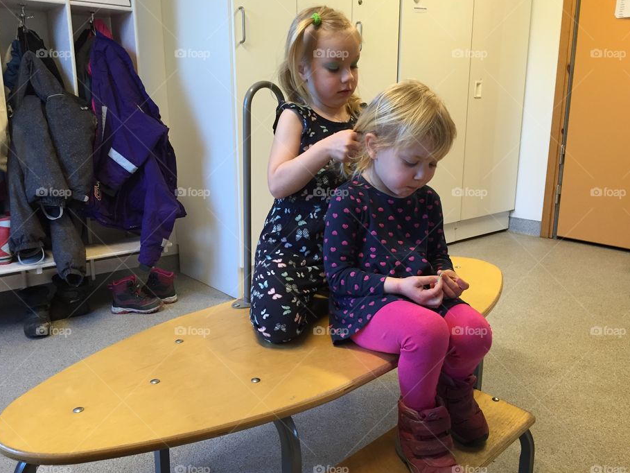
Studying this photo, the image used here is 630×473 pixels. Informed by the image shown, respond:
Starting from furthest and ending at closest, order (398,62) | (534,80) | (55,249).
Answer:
(534,80)
(398,62)
(55,249)

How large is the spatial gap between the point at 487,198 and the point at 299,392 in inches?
115

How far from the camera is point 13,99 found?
214 cm

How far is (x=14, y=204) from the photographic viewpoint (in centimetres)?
205

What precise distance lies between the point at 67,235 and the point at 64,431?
1525 mm

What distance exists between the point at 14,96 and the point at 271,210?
1464 mm

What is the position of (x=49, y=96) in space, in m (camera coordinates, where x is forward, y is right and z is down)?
(2.13, -1.09, -0.58)

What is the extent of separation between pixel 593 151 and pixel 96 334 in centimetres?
311

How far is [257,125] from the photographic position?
2287 mm

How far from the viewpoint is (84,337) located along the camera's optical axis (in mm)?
2080

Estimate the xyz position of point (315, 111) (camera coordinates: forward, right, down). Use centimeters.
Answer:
(130, 0, -31)

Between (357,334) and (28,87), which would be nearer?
(357,334)

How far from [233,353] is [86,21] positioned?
2052 millimetres

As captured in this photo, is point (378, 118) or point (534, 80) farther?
point (534, 80)

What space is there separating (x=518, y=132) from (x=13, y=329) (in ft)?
10.7

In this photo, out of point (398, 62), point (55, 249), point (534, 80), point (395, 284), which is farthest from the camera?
point (534, 80)

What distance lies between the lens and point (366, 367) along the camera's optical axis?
40.2 inches

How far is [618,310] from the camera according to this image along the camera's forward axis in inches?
92.7

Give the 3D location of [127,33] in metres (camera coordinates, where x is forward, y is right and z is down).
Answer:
(2.41, -0.87, -0.95)

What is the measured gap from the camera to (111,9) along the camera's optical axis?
2326 millimetres

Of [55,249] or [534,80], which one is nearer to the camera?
[55,249]

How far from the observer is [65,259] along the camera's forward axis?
211 cm

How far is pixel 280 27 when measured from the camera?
226cm
